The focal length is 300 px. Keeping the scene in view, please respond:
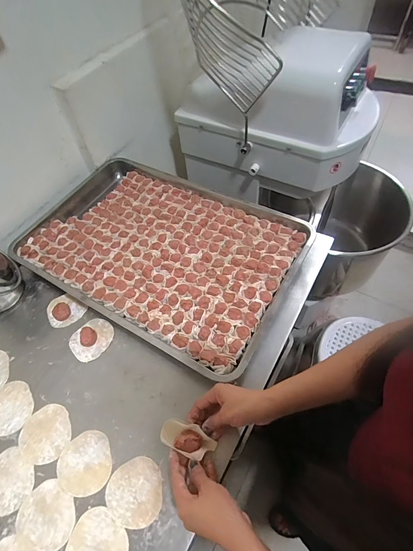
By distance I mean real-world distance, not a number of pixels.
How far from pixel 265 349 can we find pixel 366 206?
115.7cm

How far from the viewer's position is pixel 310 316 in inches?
56.44

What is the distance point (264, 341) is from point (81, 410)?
33.4cm

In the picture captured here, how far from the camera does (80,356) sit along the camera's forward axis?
553 millimetres

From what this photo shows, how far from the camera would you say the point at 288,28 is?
0.884 meters

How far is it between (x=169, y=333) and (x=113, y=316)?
109 mm

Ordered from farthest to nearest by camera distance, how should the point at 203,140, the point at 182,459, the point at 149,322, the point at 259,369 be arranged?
1. the point at 203,140
2. the point at 149,322
3. the point at 259,369
4. the point at 182,459

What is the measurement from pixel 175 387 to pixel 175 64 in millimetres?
960

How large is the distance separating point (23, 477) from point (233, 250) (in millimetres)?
531

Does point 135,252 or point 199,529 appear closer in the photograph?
point 199,529

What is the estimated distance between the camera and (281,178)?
85.6 centimetres

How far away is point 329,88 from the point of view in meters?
0.661

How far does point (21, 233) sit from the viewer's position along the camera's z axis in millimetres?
699

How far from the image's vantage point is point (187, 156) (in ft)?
3.227

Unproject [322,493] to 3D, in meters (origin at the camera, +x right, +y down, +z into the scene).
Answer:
(0.401, 0.753, 1.022)

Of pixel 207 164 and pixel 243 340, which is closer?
pixel 243 340

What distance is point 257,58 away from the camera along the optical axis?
24.91 inches

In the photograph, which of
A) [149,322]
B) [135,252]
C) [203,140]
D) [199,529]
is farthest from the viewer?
[203,140]

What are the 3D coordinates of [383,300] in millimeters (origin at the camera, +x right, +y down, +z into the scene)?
(832, 117, 1408)

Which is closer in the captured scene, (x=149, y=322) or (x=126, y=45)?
(x=149, y=322)

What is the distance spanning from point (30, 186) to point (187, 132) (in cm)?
46.8

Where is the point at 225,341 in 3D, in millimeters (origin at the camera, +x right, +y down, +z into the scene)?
(34, 117, 521)

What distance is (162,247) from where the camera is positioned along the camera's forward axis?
65.9 centimetres
